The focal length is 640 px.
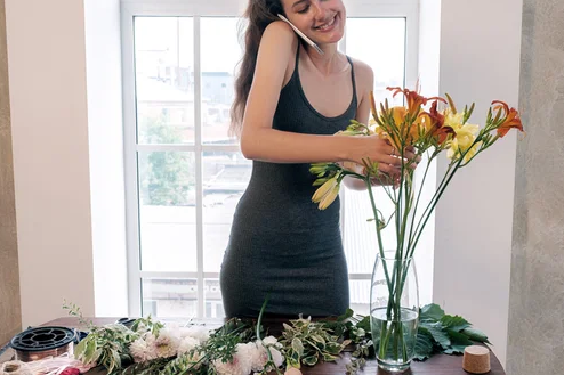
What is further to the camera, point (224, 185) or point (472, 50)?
point (224, 185)

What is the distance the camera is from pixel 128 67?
7.77 feet

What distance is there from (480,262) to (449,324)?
78 centimetres

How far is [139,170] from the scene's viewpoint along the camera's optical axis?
2.44 m

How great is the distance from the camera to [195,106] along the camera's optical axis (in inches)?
93.3

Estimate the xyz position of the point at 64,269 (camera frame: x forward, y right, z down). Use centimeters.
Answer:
(207, -69, 26)

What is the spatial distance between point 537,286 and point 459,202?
435mm

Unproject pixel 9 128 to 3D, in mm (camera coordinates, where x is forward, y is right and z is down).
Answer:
(2157, -906, -198)

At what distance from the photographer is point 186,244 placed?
97.5 inches

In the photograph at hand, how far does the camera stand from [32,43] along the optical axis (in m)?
1.97

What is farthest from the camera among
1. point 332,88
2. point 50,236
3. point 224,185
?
point 224,185

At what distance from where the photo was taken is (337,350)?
48.7 inches

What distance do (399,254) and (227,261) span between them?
0.71 metres

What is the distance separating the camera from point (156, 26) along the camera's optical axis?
236cm

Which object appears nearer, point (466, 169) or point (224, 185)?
point (466, 169)

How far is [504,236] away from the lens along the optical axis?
6.62 ft

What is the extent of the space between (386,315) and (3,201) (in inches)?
60.2

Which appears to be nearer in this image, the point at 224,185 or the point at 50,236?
the point at 50,236

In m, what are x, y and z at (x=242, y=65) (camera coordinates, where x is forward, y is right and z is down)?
(1.74, -0.11, -0.33)

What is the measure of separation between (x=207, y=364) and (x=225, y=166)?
4.23 ft

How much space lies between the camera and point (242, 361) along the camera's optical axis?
116 centimetres

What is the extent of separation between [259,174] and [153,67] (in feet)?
2.79

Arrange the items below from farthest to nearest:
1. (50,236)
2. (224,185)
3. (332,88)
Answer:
1. (224,185)
2. (50,236)
3. (332,88)
